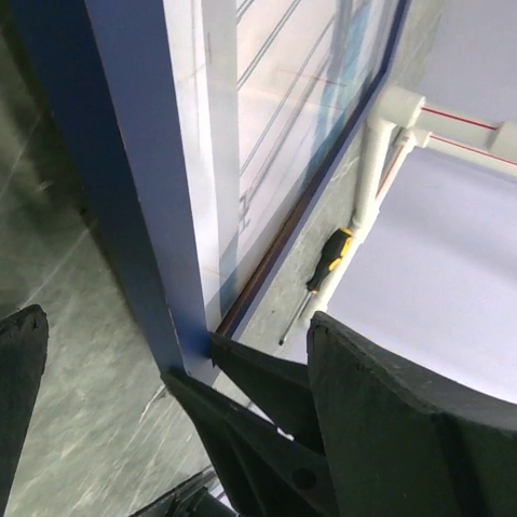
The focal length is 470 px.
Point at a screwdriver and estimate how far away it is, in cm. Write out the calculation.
Location: (335, 250)
Edge pixels: (278, 343), (347, 229)
Span in pixels = sqrt((347 - 278)**2 + (343 - 229)**2) = 133 px
Physical span ~ 20.2 cm
Depth = focal length * physical span / span in pixels = 470 * 20.2 / 133 = 71.4 cm
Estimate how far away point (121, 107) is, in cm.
10.9
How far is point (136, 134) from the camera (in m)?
0.118
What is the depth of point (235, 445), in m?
0.205
